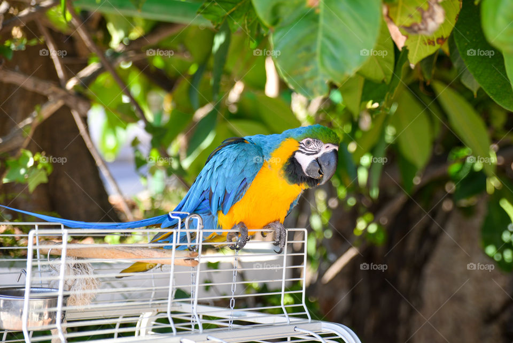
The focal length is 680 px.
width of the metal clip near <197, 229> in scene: 0.03 metres.
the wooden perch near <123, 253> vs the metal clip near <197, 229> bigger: The wooden perch.
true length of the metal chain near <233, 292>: 0.16 metres.
